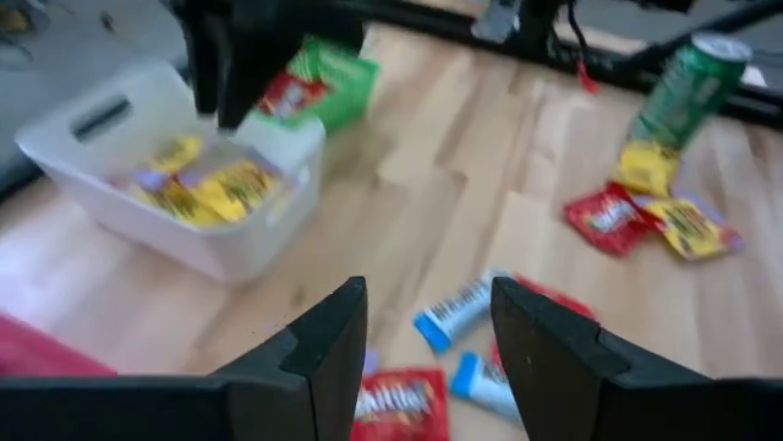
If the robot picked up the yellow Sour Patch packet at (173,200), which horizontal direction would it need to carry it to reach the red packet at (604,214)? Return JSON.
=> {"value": "right"}
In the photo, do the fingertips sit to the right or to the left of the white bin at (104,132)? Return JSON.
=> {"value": "right"}
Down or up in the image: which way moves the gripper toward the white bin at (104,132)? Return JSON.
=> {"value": "up"}
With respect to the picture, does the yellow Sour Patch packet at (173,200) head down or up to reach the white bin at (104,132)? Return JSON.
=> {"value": "up"}
